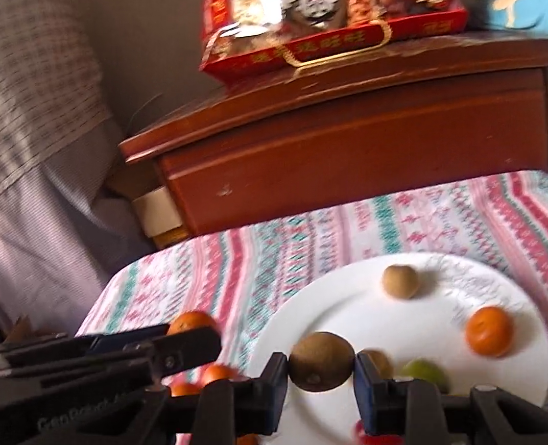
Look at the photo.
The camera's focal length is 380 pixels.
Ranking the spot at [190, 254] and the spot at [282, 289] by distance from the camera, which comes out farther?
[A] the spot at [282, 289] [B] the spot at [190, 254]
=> B
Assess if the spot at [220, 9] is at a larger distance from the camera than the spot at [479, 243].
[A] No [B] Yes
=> B
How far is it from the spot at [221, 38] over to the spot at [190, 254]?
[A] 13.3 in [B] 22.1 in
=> A
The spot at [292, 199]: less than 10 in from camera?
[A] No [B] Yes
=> A
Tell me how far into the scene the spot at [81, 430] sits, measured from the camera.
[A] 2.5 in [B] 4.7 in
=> A
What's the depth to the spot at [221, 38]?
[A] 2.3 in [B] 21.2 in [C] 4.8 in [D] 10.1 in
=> B
